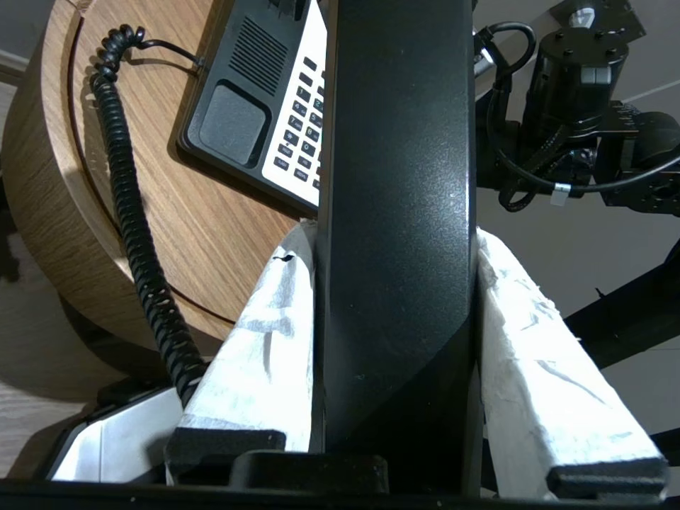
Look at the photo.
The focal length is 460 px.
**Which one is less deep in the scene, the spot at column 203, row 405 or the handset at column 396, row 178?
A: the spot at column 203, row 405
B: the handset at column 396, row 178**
A

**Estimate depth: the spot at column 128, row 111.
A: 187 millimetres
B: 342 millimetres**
B

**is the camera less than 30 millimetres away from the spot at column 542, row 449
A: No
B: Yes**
A

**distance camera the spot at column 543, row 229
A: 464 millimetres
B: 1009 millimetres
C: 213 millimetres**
B

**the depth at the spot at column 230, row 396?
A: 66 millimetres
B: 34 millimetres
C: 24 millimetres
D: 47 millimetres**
A

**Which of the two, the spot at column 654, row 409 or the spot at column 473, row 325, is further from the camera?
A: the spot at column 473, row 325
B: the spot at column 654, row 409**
B

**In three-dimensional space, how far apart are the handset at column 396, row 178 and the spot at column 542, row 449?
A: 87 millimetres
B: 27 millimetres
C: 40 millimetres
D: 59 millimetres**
D

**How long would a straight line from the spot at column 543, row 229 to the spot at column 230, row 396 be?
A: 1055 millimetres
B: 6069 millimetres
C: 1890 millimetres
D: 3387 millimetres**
A

